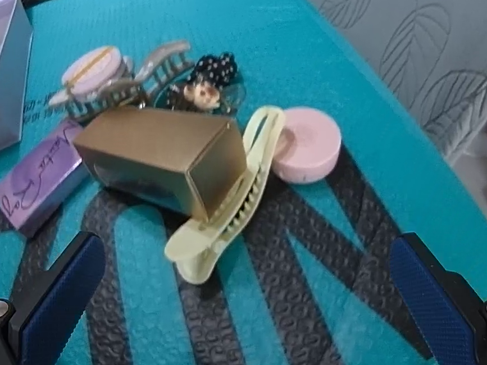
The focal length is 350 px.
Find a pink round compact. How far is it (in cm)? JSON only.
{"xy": [309, 145], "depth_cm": 20.9}
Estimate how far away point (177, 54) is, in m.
0.270
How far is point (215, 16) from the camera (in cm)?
36.3
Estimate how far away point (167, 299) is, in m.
0.170
